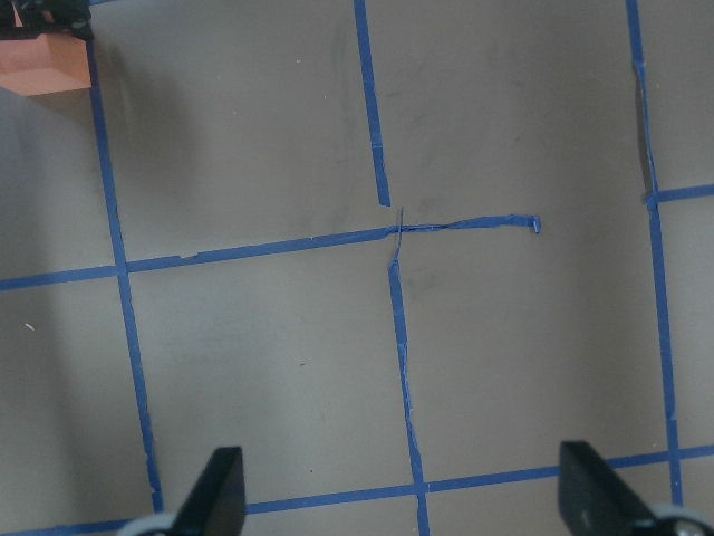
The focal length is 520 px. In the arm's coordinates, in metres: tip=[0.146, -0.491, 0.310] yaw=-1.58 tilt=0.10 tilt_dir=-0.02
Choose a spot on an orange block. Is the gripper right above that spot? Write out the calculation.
Orange block: pixel (48, 64)
Where the gripper would land: (375, 330)
Offset right in the picture ≈ -0.251 m
Offset up in the picture ≈ 0.221 m
Picture right, in the arm's axes = (cos(yaw), sin(yaw)) = (cos(-1.58), sin(-1.58)) = (-0.009, -1.000)
Picture up, in the arm's axes = (-sin(yaw), cos(yaw)) = (1.000, -0.009)
Move = offset right · picture right + offset up · picture up = -0.251 · (-0.009, -1.000) + 0.221 · (1.000, -0.009) = (0.223, 0.249) m
Target = tip + move = (0.146, -0.491) + (0.223, 0.249) = (0.369, -0.242) m
Length of the move = √(0.223² + 0.249²) = 0.334 m
Lined up (within 0.02 m)? 0.334 ≥ 0.02, so no
